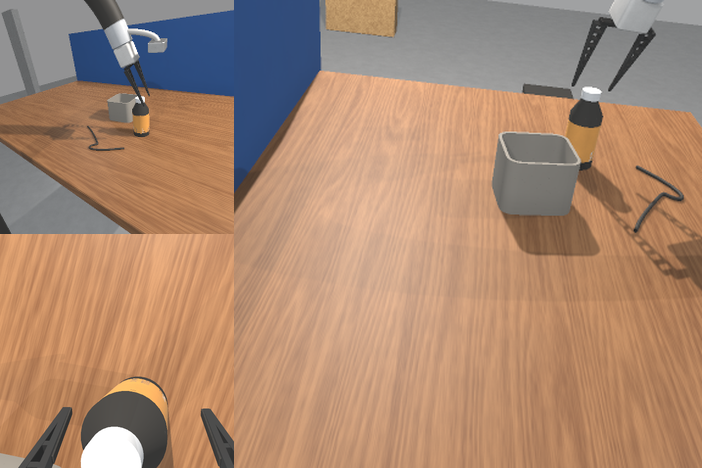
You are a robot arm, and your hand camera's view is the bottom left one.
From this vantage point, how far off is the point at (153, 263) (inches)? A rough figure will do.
Roughly 10 inches
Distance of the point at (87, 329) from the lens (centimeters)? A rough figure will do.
Roughly 28 centimeters
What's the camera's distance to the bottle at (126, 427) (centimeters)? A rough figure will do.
Roughly 16 centimeters
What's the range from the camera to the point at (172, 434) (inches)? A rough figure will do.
Roughly 11 inches
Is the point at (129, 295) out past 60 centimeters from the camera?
No
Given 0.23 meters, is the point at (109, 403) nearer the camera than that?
Yes
